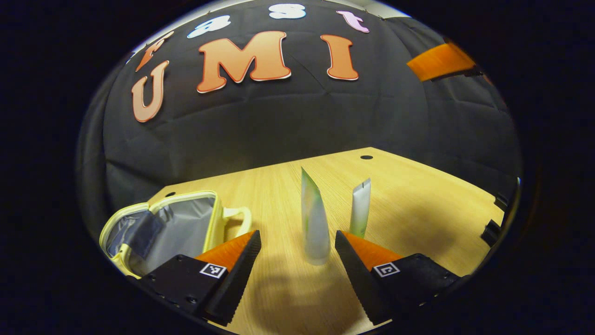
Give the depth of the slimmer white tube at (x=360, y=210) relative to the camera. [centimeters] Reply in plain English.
The camera is separated from the slimmer white tube at (x=360, y=210) by 14.2 cm.
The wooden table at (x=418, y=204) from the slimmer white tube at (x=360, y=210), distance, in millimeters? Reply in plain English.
The vector from the wooden table at (x=418, y=204) to the slimmer white tube at (x=360, y=210) has a length of 208 mm.
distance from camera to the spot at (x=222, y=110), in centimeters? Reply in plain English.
The spot at (x=222, y=110) sits 47.4 cm from the camera.
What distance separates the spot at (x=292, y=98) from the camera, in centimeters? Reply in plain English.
Along the camera's viewing axis, the spot at (x=292, y=98) is 50.3 cm out.
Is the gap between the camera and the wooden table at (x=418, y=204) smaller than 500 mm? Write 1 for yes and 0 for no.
1
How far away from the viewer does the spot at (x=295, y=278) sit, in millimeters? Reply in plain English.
The estimated depth of the spot at (x=295, y=278) from the camera is 144 mm.
